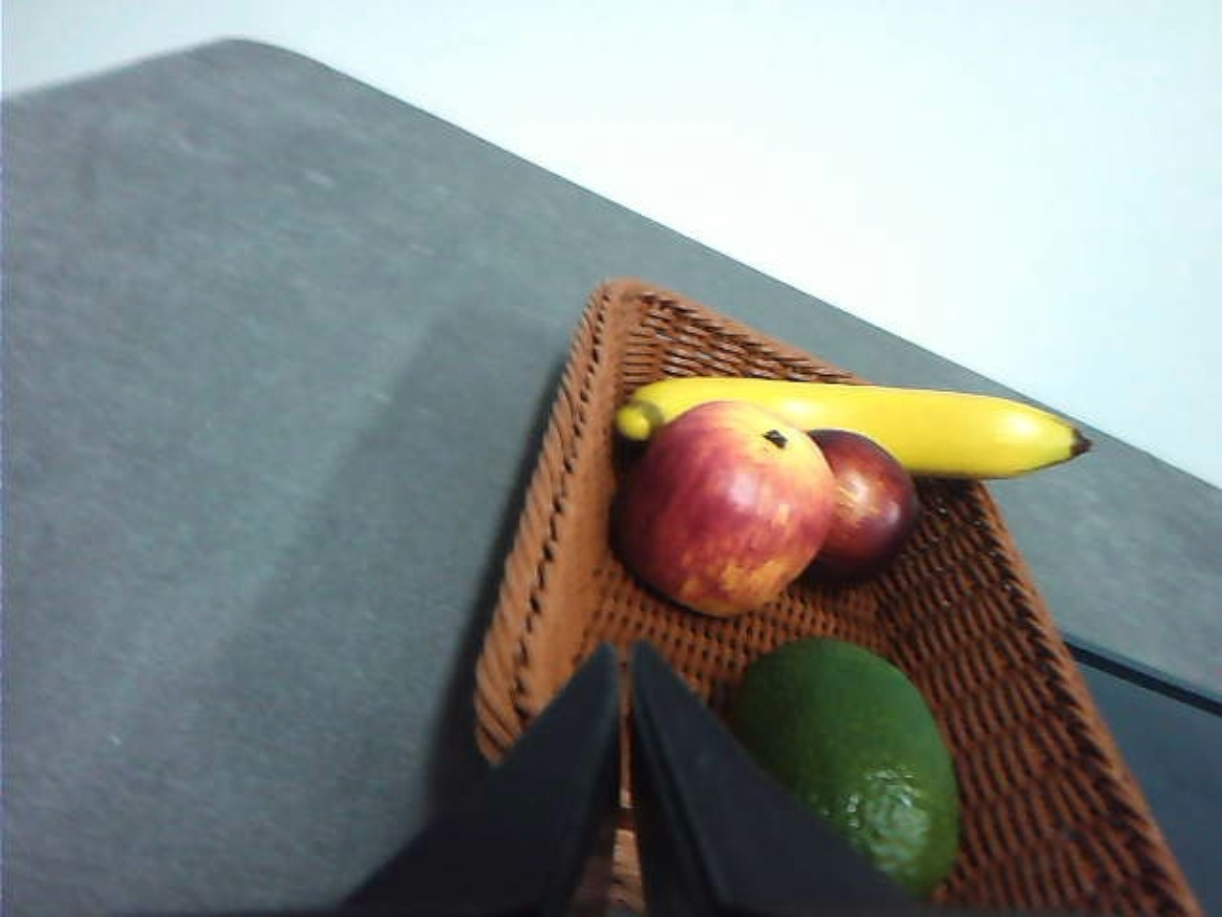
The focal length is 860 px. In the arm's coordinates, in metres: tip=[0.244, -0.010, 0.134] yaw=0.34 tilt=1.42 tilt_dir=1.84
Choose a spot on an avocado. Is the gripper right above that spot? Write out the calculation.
Avocado: pixel (854, 755)
Where the gripper would land: below the image
Gap right in the image ≈ 0.087 m
Gap up in the image ≈ 0.061 m
Image right, in the arm's axes = (cos(yaw), sin(yaw)) = (cos(0.34), sin(0.34)) = (0.943, 0.333)
Image up, in the arm's axes = (-sin(yaw), cos(yaw)) = (-0.333, 0.943)
Move = gap right × image right + gap up × image up = 0.087 × (0.943, 0.333) + 0.061 × (-0.333, 0.943) = (0.062, 0.086) m
Target = tip + move = (0.244, -0.010) + (0.062, 0.086) = (0.306, 0.076) m
Length of the move = √(0.062² + 0.086²) = 0.106 m
Lined up (within 0.02 m)? 0.106 ≥ 0.02, so no
